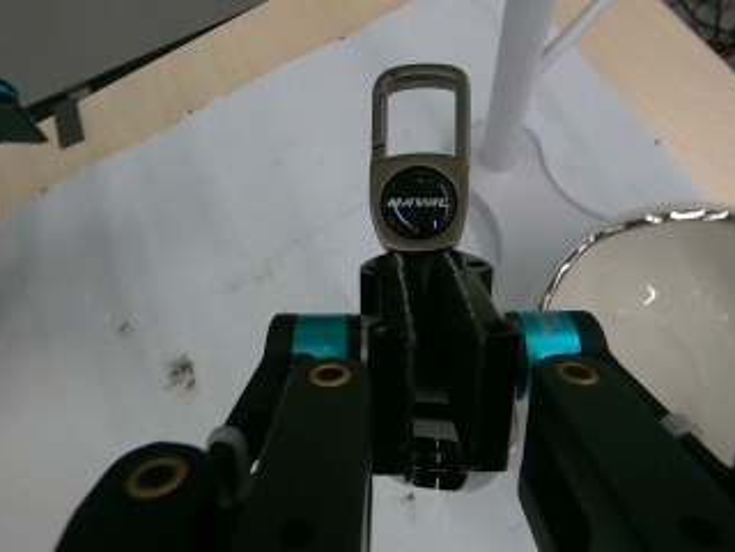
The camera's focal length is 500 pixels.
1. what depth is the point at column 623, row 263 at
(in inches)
It's about 8.9 inches away.
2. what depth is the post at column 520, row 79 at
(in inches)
It's about 9.2 inches away.
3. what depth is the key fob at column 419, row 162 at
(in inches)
It's about 4.9 inches away.
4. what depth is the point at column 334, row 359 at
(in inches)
It's about 3.0 inches away.
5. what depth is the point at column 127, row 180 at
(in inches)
It's about 14.0 inches away.
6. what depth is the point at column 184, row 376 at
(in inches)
It's about 12.0 inches away.
